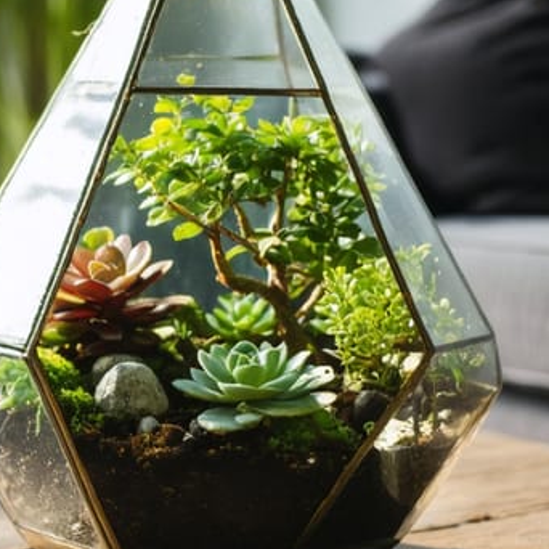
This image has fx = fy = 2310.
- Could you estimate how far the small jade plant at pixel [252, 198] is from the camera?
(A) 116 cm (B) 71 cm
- A
